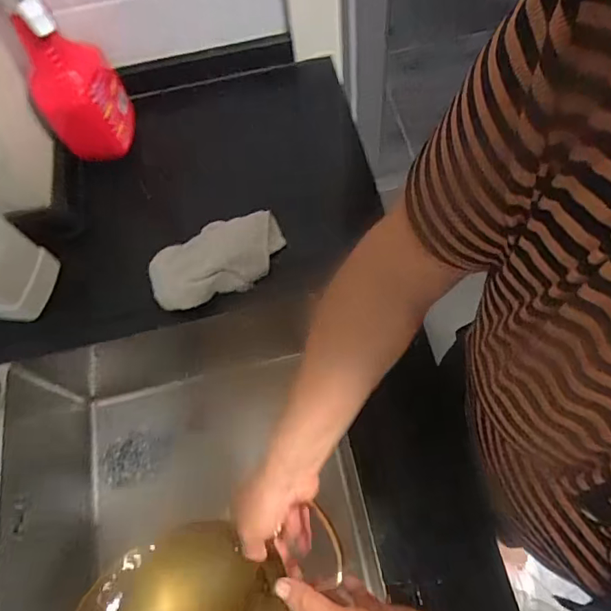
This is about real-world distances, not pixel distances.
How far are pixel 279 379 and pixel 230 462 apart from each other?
0.137 meters

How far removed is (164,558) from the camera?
476 millimetres

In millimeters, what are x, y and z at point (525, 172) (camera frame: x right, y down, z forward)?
(100, -61, 217)

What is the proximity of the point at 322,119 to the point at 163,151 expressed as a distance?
0.248 meters

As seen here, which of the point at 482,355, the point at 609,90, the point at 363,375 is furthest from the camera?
the point at 363,375

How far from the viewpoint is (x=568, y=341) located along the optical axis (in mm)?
234

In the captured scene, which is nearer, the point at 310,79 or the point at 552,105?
the point at 552,105

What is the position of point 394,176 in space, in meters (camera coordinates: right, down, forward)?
(0.253, -0.367, 1.363)

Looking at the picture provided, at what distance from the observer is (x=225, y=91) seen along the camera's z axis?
2.280 ft

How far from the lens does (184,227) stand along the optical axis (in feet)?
2.585

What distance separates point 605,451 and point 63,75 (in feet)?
1.947

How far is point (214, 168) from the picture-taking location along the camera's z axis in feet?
2.494

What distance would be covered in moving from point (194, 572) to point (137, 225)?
50.2cm

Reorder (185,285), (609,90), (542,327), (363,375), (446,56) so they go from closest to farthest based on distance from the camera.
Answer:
1. (609,90)
2. (542,327)
3. (363,375)
4. (185,285)
5. (446,56)

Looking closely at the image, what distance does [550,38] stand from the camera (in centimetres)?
18.2

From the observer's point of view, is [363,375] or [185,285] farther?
[185,285]

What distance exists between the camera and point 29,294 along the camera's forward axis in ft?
1.811

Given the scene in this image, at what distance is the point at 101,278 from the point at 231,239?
0.604 ft

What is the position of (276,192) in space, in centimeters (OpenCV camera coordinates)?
(-4.6, -18.3, 77.9)

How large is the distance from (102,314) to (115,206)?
0.770 feet

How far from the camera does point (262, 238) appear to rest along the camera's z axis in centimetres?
57.6

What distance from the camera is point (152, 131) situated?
71.9 centimetres

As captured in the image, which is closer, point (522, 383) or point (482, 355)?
point (522, 383)
